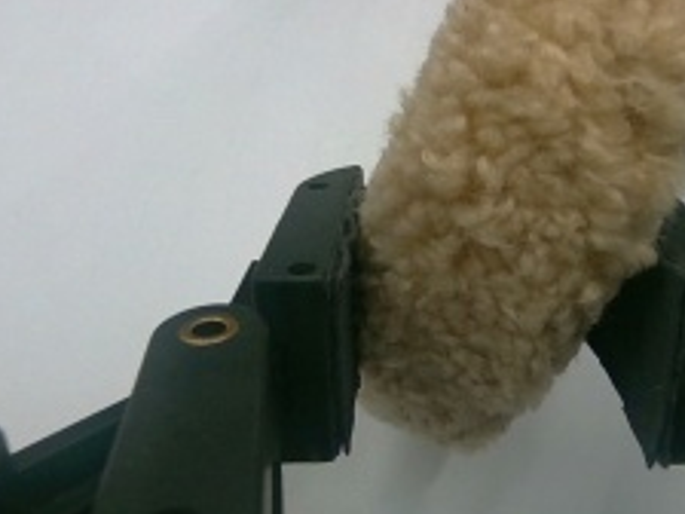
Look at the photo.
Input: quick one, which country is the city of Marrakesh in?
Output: Marrakesh is in Morocco.
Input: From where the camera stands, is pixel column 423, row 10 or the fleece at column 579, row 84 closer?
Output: It's the fleece at column 579, row 84.
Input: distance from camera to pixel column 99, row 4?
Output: Depth: 29.2 centimeters.
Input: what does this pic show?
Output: A fuzzy, cream-tan object sits between the dark jaws of a gripper, with a plain whitish surface behind it.
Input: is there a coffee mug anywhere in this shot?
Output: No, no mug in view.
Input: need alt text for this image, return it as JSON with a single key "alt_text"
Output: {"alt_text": "Dark gripper jaws on either side of a fluffy beige object against a plain pale background"}
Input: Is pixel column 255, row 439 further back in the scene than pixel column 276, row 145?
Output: No
